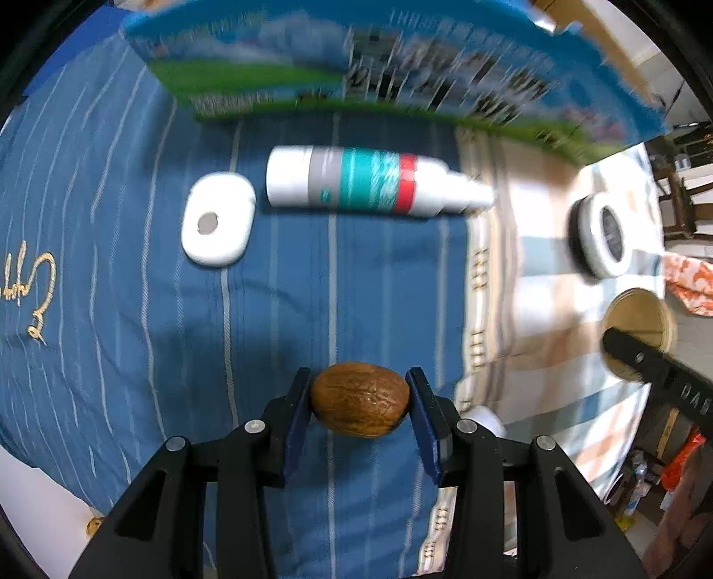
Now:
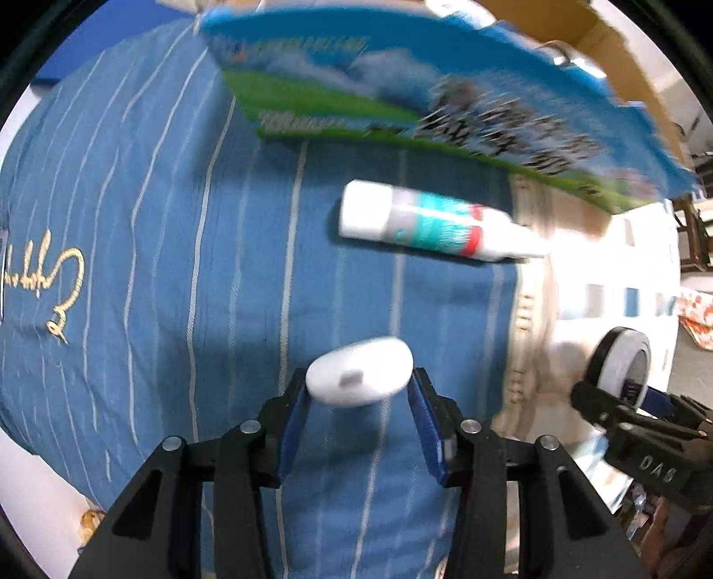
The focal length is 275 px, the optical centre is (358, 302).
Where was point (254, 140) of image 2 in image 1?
[194, 126]
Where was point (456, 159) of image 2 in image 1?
[394, 118]
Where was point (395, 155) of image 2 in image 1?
[330, 122]
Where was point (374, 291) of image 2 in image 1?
[310, 257]
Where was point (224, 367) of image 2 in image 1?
[176, 347]
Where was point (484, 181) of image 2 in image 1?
[424, 137]
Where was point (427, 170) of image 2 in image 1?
[361, 132]
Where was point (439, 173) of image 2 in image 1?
[374, 134]
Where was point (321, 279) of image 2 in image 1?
[256, 250]
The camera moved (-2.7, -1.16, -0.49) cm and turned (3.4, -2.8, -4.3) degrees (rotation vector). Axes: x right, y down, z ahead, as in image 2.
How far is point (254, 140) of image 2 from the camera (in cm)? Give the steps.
In image 1: (194, 126)
Lens distortion: too large to triangulate
Estimated depth ≈ 15.4 cm
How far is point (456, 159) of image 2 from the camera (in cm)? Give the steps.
In image 1: (394, 118)
Lens distortion: too large to triangulate
Estimated depth ≈ 15.6 cm
